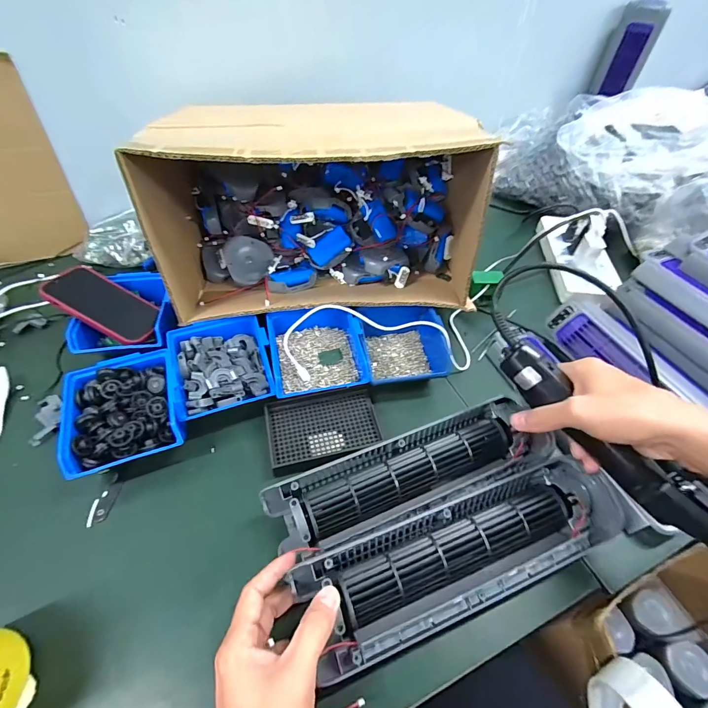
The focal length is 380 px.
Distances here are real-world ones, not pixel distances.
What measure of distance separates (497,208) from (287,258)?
52.3 cm

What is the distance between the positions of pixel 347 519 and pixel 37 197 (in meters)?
0.73

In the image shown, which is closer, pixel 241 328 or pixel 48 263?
pixel 241 328

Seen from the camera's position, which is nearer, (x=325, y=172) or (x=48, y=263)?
(x=325, y=172)

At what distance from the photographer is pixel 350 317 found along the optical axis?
511 mm

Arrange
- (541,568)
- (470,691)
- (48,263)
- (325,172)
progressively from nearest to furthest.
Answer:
(541,568)
(470,691)
(325,172)
(48,263)

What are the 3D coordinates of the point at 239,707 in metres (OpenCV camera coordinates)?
(-0.077, 0.238, 0.255)

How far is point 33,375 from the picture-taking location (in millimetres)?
535

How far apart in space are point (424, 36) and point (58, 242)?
1328 millimetres

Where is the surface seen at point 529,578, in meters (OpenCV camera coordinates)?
(0.160, 0.204, 0.344)

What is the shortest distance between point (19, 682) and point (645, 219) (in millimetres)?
1056

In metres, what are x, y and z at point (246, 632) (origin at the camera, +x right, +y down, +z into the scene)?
(-0.083, 0.215, 0.292)

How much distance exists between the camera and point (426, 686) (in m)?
0.34

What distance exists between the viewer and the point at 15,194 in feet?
2.00

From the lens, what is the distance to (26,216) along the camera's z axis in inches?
25.12

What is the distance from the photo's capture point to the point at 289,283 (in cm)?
57.1

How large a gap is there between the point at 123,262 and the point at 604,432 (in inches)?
29.61

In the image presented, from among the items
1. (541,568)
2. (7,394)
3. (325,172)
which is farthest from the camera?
(325,172)

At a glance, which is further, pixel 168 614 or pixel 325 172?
pixel 325 172

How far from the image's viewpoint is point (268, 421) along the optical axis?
1.538 feet

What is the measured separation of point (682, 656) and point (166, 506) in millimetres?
907

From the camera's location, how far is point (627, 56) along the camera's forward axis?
2.771ft

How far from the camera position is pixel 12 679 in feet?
1.00
